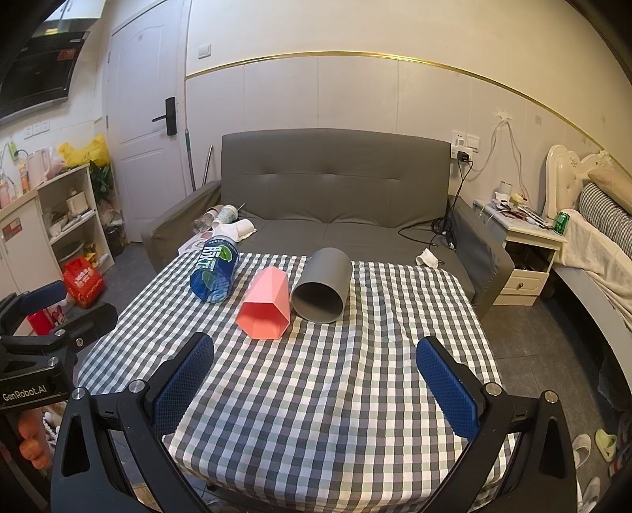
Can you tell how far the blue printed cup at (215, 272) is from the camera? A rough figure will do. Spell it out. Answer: thirty-three centimetres
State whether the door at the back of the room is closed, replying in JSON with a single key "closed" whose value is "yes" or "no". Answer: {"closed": "yes"}
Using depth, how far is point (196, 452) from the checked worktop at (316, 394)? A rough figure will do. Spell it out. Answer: fourteen centimetres
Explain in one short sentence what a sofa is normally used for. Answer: It is used for sitting or lounging on.
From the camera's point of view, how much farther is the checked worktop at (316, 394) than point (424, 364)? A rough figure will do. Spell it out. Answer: fourteen centimetres
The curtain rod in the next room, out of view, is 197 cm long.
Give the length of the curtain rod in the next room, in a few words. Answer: 197 cm
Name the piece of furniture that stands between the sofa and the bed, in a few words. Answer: A small white nightstand
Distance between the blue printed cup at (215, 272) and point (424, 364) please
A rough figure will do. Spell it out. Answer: thirty-one centimetres
